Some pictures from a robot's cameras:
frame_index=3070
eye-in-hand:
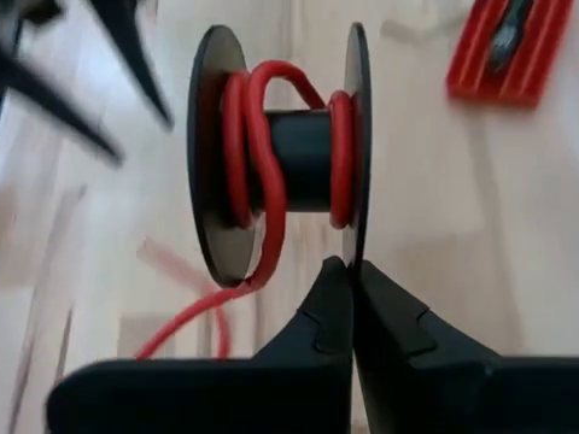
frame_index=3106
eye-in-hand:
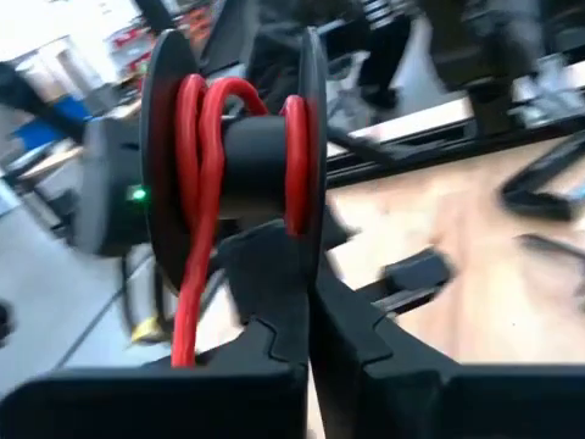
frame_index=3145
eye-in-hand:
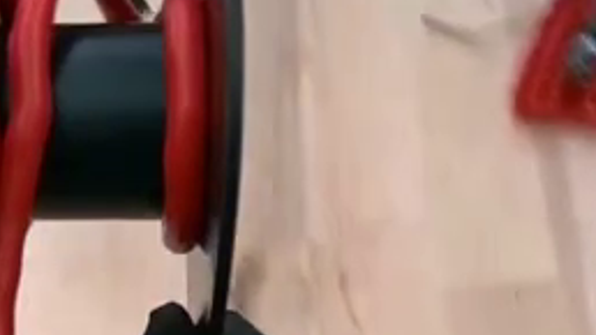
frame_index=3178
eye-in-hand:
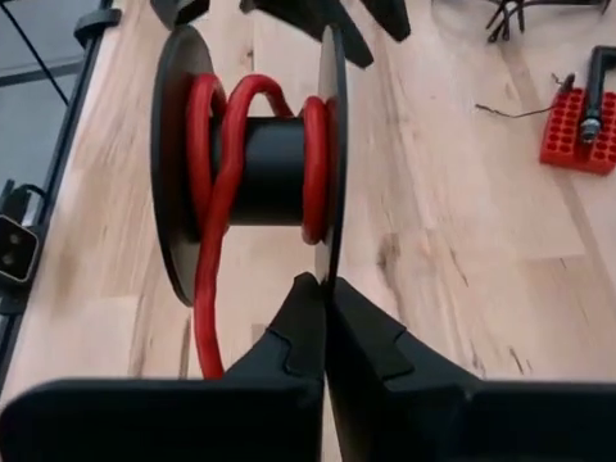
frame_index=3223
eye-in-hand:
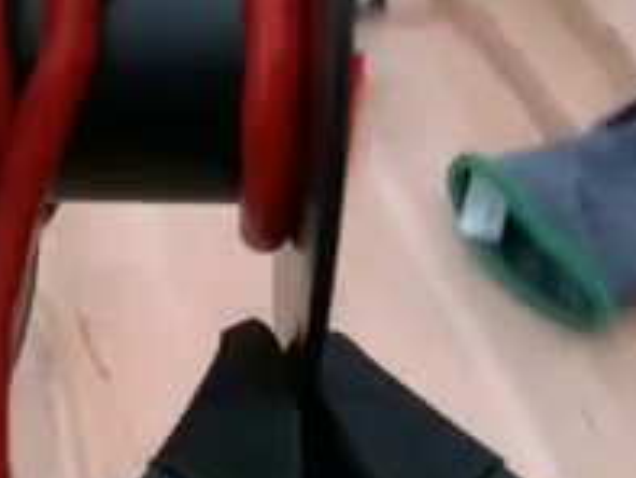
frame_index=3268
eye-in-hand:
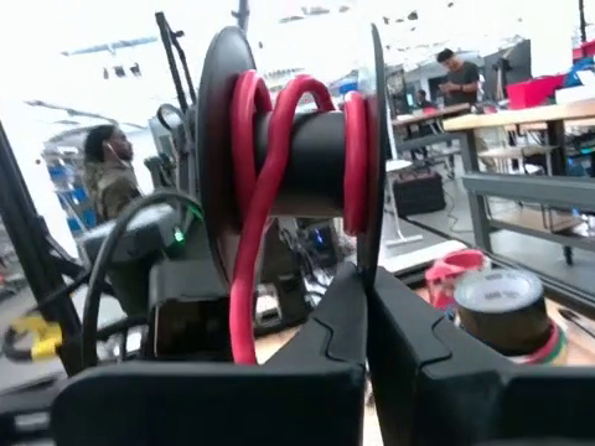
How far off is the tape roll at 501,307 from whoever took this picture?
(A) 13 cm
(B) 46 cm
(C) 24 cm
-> B
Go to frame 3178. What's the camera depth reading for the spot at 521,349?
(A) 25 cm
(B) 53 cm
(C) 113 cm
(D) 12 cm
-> A
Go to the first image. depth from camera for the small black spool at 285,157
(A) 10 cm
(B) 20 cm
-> A
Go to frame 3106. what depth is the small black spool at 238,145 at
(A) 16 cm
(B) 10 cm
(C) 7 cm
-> B
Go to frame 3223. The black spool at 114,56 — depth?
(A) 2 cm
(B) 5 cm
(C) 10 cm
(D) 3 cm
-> C
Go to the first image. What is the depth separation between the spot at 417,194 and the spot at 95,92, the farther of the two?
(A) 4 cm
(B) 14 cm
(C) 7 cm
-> B
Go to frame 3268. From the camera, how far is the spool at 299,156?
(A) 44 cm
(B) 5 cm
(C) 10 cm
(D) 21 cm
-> C
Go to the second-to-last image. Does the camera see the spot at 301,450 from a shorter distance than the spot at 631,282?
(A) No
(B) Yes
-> B
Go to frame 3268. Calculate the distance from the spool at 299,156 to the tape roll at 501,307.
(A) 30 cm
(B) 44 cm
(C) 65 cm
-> B
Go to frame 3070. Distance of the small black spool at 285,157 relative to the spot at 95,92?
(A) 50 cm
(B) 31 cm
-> B
